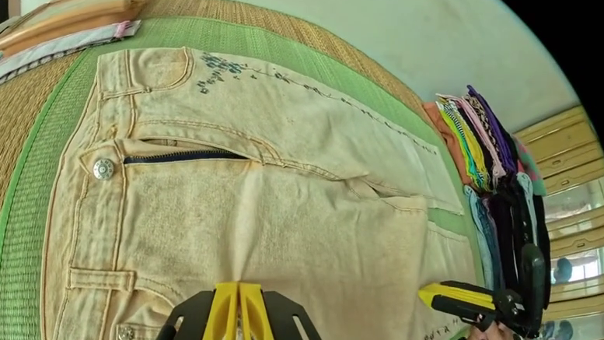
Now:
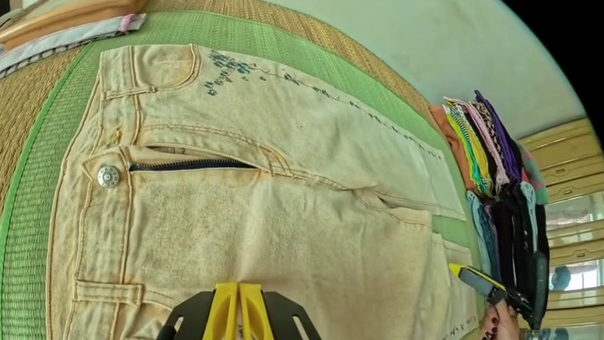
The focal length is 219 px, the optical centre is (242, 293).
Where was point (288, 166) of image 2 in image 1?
[278, 156]
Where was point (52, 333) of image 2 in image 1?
[45, 320]
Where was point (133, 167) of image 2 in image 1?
[127, 160]
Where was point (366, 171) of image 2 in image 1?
[358, 161]
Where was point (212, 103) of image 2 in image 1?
[204, 101]
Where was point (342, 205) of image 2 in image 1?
[335, 194]
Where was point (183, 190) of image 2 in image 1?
[175, 181]
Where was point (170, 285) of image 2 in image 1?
[162, 272]
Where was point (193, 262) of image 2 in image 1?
[185, 250]
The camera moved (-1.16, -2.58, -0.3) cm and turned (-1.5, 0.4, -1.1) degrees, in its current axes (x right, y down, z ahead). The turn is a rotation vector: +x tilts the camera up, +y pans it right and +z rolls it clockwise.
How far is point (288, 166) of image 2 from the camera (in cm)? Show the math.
Same point in image 1: (278, 156)
Lens distortion: too large to triangulate
Depth by eye ≈ 30.2 cm
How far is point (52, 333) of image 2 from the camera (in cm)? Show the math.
Same point in image 1: (45, 320)
Lens distortion: too large to triangulate
Depth by eye ≈ 20.8 cm
